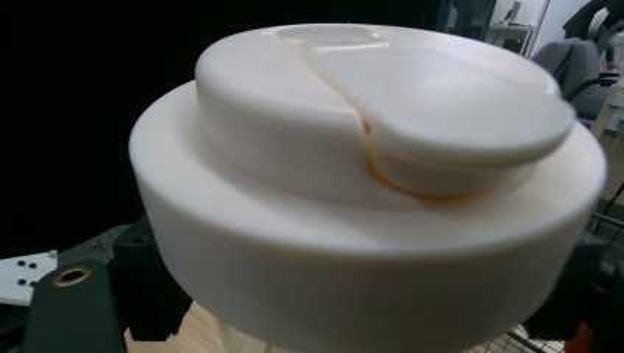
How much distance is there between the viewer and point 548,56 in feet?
9.341

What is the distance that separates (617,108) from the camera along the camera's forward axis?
1.134 meters

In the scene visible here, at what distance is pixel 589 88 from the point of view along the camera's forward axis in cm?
278.0

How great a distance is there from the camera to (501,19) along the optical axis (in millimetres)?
3664

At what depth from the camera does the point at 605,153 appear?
1.192m

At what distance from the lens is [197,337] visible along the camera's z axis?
0.317m
